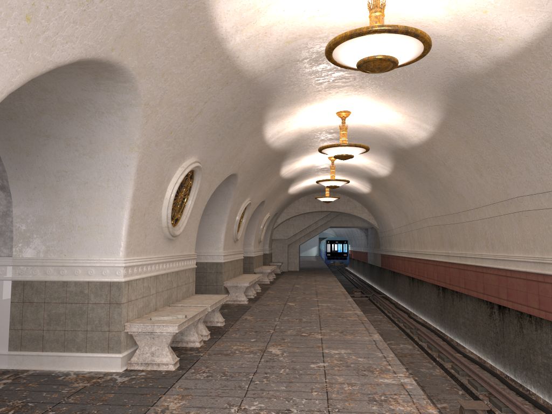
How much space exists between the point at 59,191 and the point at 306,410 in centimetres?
352

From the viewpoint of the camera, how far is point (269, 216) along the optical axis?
62.4 feet

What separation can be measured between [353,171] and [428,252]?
12.6ft

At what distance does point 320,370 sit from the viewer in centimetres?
529

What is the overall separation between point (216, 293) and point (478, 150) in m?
6.45

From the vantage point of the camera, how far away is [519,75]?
5649 millimetres

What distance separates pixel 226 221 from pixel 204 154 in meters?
4.17

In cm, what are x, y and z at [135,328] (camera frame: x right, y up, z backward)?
(-156, -135, -530)

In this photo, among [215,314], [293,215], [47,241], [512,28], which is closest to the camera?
[512,28]

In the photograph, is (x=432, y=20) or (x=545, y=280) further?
(x=545, y=280)

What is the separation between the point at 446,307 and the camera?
12.8m

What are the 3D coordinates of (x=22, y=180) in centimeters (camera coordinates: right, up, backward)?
(-283, 29, -532)

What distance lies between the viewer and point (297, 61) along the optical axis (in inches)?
255

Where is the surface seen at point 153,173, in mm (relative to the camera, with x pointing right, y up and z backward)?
(-1465, 404, -5736)

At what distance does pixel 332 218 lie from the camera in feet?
82.9

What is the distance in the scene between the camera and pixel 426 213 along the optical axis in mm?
13653

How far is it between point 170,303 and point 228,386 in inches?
104

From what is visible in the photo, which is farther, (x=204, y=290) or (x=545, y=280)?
(x=204, y=290)

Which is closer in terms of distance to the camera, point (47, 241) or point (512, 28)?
point (512, 28)

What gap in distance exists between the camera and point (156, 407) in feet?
13.4

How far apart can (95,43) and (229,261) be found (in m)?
9.03

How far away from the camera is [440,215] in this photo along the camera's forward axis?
12.4m

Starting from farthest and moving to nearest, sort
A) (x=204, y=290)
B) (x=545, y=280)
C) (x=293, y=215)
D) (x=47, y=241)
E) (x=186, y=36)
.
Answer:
(x=293, y=215)
(x=204, y=290)
(x=545, y=280)
(x=47, y=241)
(x=186, y=36)
